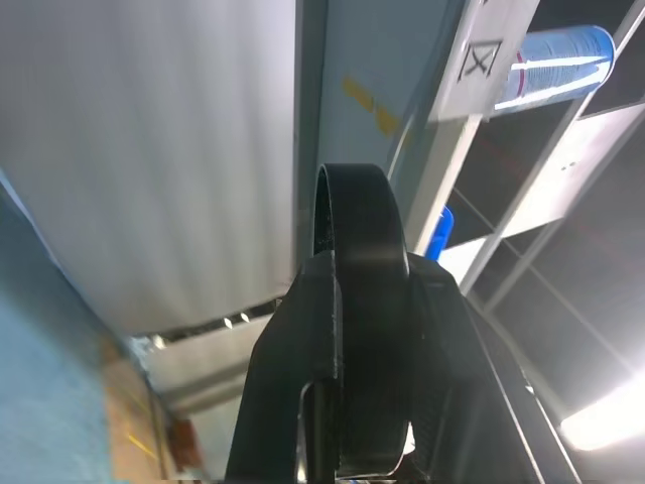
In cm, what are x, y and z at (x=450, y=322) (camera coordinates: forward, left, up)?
(6.7, -2.2, -1.4)

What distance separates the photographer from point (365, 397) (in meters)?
0.077

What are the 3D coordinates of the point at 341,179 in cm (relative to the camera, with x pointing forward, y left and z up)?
(9.8, -0.4, 1.5)

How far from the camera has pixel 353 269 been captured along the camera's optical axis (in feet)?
0.264

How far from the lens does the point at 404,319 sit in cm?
7.8

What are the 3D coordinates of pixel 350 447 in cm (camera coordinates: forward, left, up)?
(7.9, -0.5, -4.1)

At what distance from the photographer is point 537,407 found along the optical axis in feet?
0.201

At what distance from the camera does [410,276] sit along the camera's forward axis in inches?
3.18

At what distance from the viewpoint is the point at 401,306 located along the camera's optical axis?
0.078 metres

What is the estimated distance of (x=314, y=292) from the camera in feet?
0.240

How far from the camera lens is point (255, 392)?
0.202 feet

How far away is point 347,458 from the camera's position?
0.080 meters
